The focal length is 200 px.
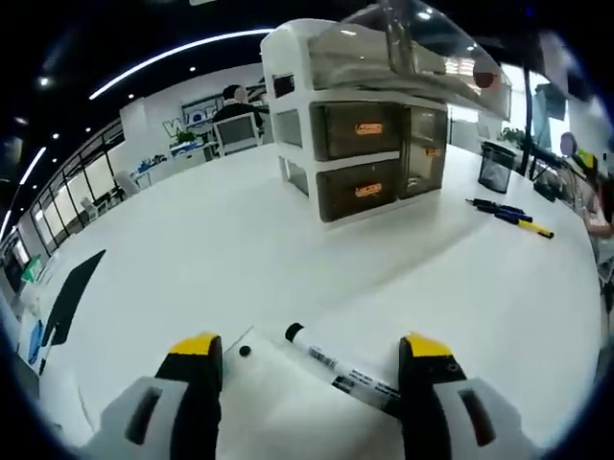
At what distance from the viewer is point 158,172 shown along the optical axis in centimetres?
201.3

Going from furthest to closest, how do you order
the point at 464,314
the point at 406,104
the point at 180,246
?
the point at 180,246
the point at 406,104
the point at 464,314

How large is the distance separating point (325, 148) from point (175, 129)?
529.7 cm

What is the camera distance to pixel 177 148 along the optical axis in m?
2.047

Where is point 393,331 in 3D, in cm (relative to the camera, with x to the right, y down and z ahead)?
(5.7, 6.0, 12.3)

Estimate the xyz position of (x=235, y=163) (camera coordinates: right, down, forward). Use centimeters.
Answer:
(-25.6, -27.3, 61.2)

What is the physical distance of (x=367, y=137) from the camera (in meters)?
0.183

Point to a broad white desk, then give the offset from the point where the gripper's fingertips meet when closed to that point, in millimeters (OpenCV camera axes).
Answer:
(192, 249), offset (-152, -43, 106)

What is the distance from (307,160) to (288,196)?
4.87 inches

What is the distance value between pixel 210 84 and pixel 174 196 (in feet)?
16.458

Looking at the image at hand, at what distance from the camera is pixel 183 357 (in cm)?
7.0

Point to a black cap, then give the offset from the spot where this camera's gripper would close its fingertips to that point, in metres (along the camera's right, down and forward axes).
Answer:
(294, 332), offset (-0.009, 0.010, 0.004)

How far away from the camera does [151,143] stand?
3.242 meters

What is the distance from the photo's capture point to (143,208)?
44.1 cm

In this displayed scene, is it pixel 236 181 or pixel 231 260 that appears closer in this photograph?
pixel 231 260

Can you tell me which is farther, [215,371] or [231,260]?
[231,260]

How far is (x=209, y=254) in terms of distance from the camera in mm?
217

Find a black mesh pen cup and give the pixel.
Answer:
(497, 168)

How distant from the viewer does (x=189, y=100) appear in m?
3.209

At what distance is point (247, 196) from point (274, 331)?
266 mm
